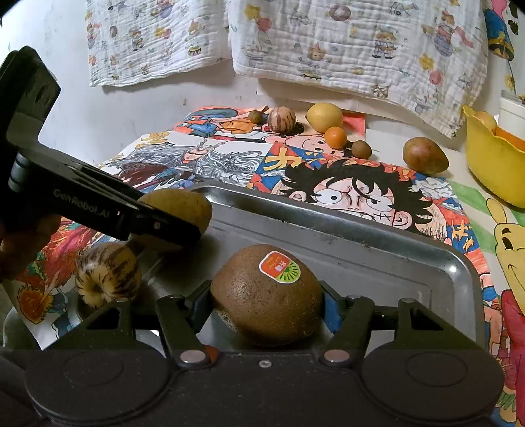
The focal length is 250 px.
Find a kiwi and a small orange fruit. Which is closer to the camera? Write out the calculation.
Kiwi: pixel (272, 312), depth: about 10.5 cm
Small orange fruit: pixel (334, 135), depth: about 33.7 cm
Comparison: 10.5 < 33.7
Answer: kiwi
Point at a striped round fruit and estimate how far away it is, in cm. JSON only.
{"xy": [108, 275], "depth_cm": 13.4}
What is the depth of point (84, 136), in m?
0.724
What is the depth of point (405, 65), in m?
0.294
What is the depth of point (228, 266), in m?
0.122
